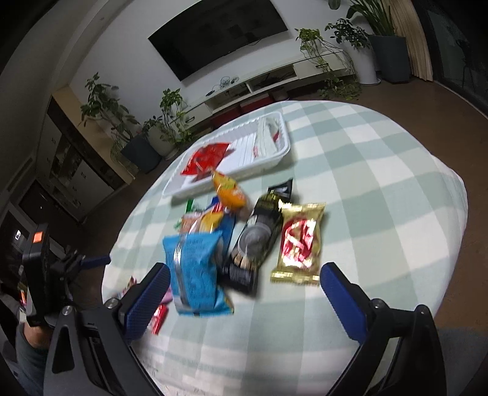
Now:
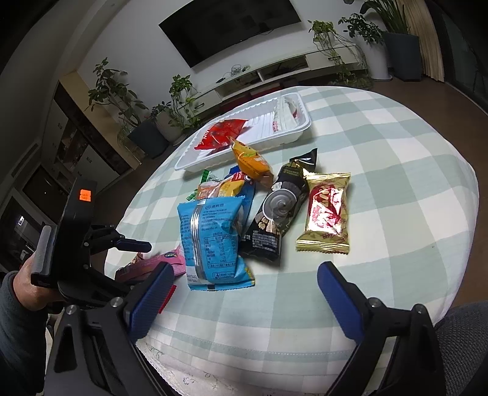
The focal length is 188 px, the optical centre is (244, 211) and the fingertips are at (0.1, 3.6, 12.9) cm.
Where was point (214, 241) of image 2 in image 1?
[195, 275]
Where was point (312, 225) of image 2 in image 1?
[284, 259]
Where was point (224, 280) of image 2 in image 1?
[206, 309]
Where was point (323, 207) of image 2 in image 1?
[295, 242]
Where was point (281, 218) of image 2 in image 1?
[254, 253]
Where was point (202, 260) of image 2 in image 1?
[186, 291]
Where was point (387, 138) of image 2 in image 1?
[367, 159]
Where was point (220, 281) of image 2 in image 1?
[203, 309]
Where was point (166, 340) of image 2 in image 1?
[159, 359]
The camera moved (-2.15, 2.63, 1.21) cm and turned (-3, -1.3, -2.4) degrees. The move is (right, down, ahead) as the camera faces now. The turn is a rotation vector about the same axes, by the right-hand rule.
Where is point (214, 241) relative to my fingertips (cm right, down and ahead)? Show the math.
Same point in image 1: (195, 275)
Lens distortion: too large to triangulate
Depth by eye ≈ 17.5 cm
Right of the camera = (x − centre x) × depth / focal length = (214 − 244) × 17.5 / 188 = -2.8 cm
Down from the camera = (y − centre y) × depth / focal length = (241 − 211) × 17.5 / 188 = 2.8 cm
From the fingertips = (right, down, depth) − fingertips = (-2.8, 2.8, 17.5) − (0.1, 3.6, 12.9) = (-2.9, -0.8, 4.6) cm
Between the fingers? no
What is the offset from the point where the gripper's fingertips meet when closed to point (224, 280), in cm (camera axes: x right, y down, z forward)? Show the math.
Same point in image 1: (206, 309)
Lens distortion: too large to triangulate
Depth by eye ≈ 17.5 cm
Right of the camera ≈ -1.9 cm
Down from the camera ≈ 6.8 cm
From the fingertips = (right, down, depth) − fingertips = (-1.9, 6.8, 17.5) − (0.1, 3.6, 12.9) = (-2.0, 3.2, 4.6) cm
Between the fingers? no
